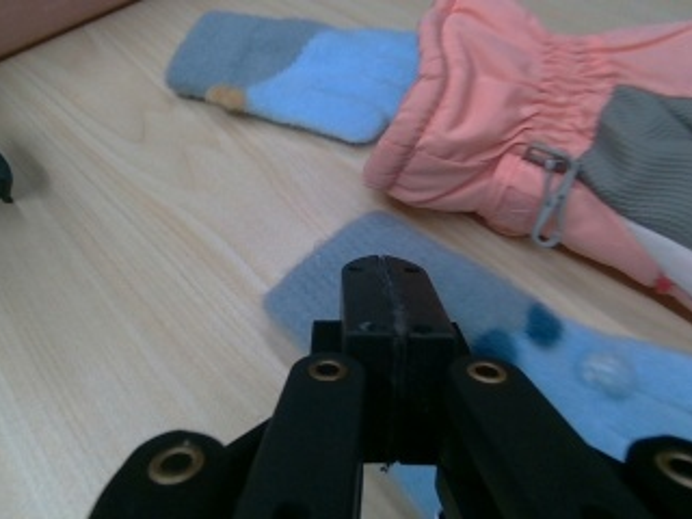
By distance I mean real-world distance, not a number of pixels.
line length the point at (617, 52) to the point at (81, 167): 8.4 inches
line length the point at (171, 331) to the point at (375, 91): 5.2 inches
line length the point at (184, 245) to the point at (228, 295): 1.2 inches
